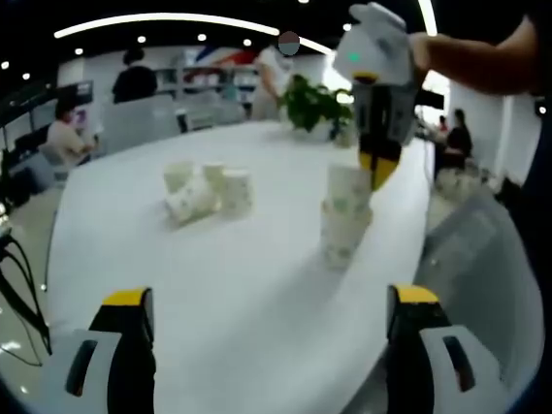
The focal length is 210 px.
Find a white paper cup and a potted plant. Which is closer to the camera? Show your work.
White paper cup: at (193, 203), depth ≈ 35.7 cm
Potted plant: at (315, 112), depth ≈ 82.4 cm
Compare the depths: 35.7 < 82.4
Closer to the camera: white paper cup
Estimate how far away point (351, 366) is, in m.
0.150
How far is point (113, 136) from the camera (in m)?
0.842
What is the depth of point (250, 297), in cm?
23.9
